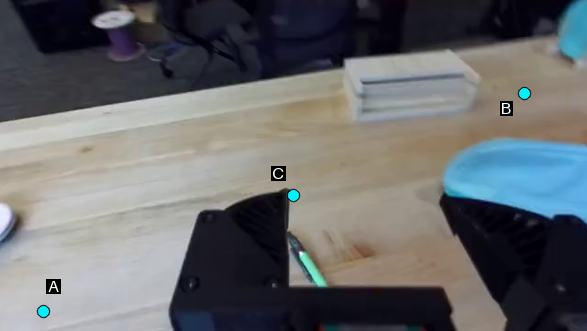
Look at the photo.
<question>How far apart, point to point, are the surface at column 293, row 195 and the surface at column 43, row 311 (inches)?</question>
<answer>roughly 11.8 in</answer>
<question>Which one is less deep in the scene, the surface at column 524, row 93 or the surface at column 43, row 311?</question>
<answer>the surface at column 43, row 311</answer>
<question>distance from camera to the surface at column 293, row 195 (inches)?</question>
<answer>roughly 16.9 in</answer>
